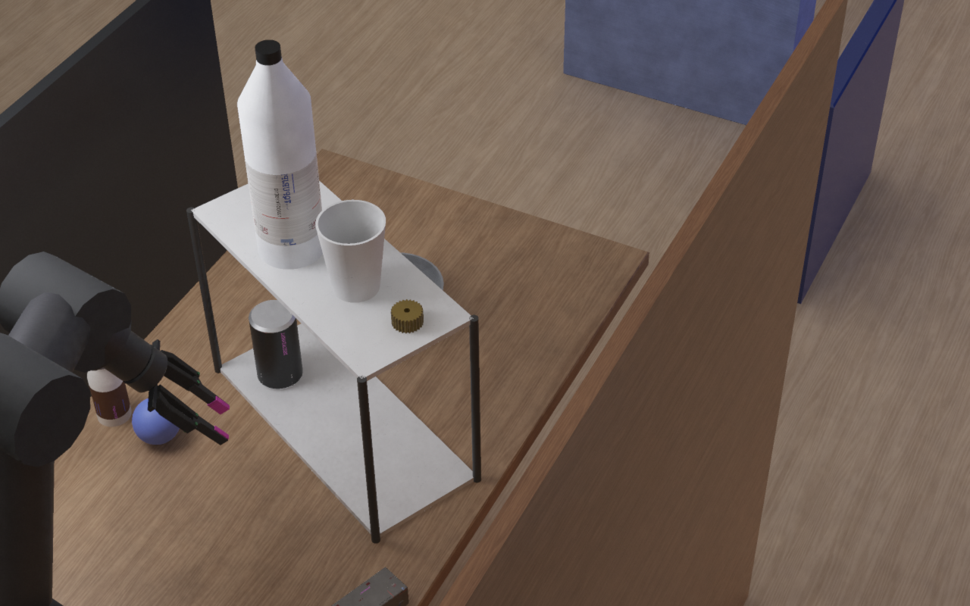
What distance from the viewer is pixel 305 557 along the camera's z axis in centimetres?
213.5

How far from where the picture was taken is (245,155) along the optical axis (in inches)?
78.48

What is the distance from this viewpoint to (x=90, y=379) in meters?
2.254

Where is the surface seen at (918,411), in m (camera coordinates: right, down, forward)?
(0.888, 0.223, 3.348)

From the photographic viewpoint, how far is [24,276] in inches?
75.22

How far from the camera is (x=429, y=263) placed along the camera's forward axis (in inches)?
96.94

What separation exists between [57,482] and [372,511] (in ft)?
1.505

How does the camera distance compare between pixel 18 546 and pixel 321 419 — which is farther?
pixel 321 419

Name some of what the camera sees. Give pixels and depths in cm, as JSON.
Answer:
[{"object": "can", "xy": [275, 345], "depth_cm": 228.0}, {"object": "cup", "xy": [352, 248], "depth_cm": 196.4}]

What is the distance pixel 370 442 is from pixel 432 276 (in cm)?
50.0

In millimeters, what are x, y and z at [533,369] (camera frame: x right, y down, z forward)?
(71, 97, 2382)

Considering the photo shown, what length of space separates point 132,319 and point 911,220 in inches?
74.77

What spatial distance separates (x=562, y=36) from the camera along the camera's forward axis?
4.346m

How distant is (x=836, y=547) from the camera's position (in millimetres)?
3096

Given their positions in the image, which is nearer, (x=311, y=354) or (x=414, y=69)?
(x=311, y=354)

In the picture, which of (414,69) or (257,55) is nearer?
(257,55)

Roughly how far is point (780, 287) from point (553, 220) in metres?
1.500

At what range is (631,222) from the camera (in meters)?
3.791
